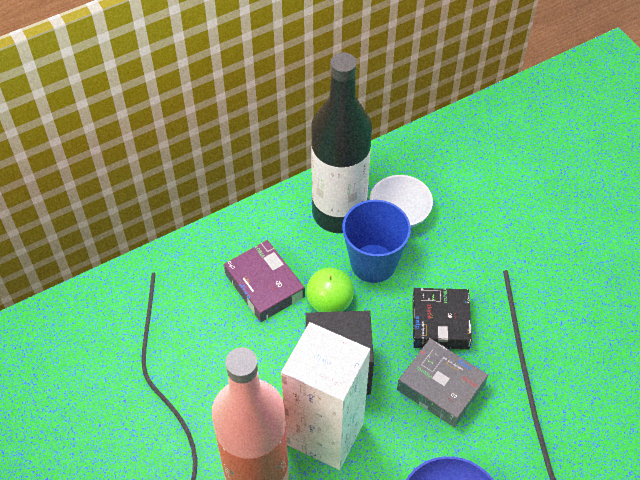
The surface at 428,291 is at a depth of 1.35 m.
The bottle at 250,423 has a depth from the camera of 1.05 m.
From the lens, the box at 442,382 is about 1.27 m away.
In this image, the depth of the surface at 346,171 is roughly 1.31 m.
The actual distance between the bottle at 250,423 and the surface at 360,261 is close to 0.35 m.
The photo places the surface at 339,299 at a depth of 1.32 m.
